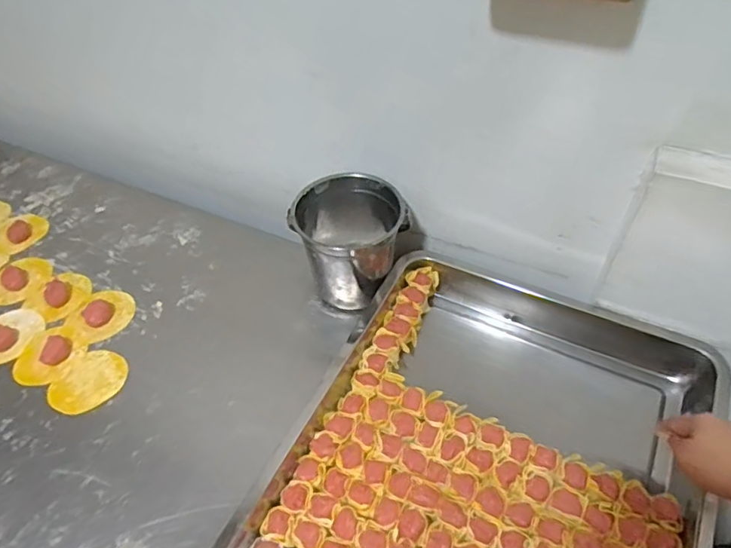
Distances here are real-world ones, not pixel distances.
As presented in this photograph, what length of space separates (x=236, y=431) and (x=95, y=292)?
0.30 meters

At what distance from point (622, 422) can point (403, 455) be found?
255 mm

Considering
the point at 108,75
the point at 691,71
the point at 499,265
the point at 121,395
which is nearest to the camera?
the point at 691,71

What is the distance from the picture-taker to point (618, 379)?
64.0 cm

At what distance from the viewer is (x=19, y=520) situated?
0.55 metres

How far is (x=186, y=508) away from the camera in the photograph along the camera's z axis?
56.8 cm

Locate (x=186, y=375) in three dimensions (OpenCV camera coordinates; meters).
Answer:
(-0.218, 0.124, 0.661)

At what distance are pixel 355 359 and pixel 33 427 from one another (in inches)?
14.83

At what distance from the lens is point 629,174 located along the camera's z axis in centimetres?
55.7

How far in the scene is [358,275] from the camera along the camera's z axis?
68.0 cm

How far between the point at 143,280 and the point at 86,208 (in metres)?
0.20

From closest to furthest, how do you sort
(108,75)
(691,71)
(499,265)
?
(691,71), (499,265), (108,75)

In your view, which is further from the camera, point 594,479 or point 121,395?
point 121,395

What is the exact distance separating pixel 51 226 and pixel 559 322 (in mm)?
763

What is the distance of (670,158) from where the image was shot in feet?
1.67

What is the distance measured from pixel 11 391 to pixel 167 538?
0.28 m

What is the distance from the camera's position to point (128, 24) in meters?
0.84

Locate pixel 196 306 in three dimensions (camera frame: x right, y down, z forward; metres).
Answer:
(-0.228, 0.044, 0.733)

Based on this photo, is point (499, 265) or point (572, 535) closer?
point (572, 535)

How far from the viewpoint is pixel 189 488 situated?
0.58m

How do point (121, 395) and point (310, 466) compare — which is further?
point (121, 395)

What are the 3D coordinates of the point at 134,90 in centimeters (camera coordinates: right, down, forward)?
(-38.0, -30.1, 89.5)

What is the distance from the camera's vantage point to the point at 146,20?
848mm
